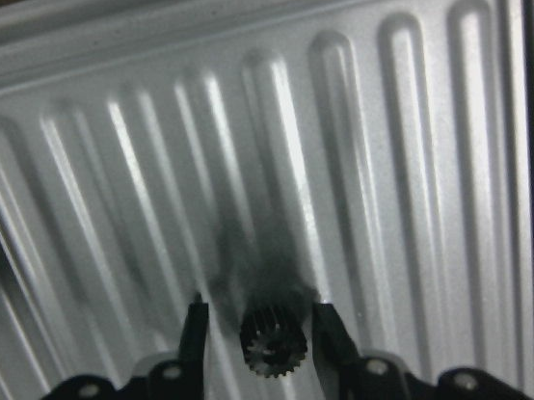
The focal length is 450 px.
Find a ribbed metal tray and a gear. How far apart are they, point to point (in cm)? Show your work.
Ribbed metal tray: at (265, 118), depth ≈ 13.7 cm
Gear: at (274, 342), depth ≈ 14.7 cm
Difference in the image plane ≈ 7.3 cm
Depth difference = 14.7 - 13.7 = 1.0 cm
Straight-line distance = sqrt(difference in the image plane^2 + depth difference^2) = sqrt(7.3^2 + 1.0^2) = 7.4 cm
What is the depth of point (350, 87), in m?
0.13
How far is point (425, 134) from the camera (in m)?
0.14
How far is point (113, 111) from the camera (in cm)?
13.4
